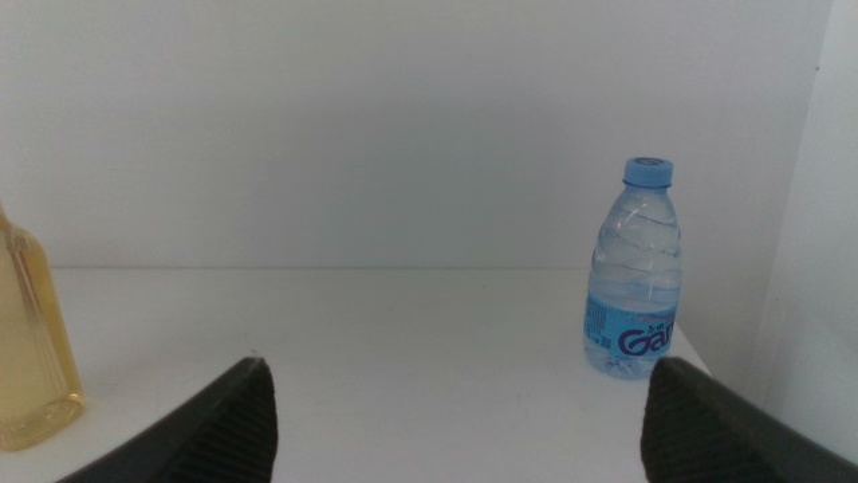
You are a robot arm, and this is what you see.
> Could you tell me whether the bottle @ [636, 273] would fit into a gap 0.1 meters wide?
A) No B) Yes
B) Yes
